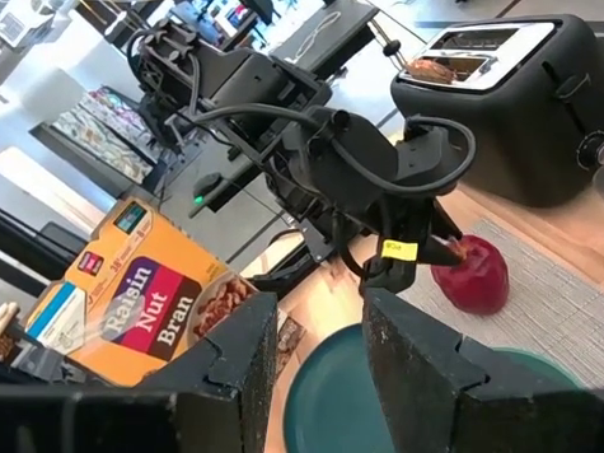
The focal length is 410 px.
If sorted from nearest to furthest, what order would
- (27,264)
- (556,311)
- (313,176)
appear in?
(313,176) → (556,311) → (27,264)

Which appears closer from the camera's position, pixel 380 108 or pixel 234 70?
pixel 234 70

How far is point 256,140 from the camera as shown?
1.101 ft

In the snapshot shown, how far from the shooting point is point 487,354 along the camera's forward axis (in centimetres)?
7.0

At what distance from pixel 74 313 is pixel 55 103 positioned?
587.7 centimetres

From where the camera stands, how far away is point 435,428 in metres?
0.07

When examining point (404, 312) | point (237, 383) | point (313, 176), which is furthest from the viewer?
point (313, 176)

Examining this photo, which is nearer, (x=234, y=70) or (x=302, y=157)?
(x=302, y=157)

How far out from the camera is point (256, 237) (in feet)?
9.76

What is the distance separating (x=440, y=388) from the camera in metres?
0.07

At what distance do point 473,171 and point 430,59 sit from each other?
0.16 meters

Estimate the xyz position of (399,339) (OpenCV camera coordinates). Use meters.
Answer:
(0.020, 0.023, 0.083)

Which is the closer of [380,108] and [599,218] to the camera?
[599,218]

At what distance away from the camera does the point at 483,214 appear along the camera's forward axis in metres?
0.57

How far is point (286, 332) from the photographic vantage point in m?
0.64

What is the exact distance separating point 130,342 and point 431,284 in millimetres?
394

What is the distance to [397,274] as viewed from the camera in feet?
1.09

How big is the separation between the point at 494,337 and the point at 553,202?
0.573 ft

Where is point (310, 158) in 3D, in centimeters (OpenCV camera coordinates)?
(0.6, -4.5, 27.7)

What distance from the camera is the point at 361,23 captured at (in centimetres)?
105.6

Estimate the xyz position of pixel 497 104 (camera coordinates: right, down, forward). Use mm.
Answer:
(194, -120, 416)

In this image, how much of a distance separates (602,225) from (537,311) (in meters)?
0.12

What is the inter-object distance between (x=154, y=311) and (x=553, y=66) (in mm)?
520
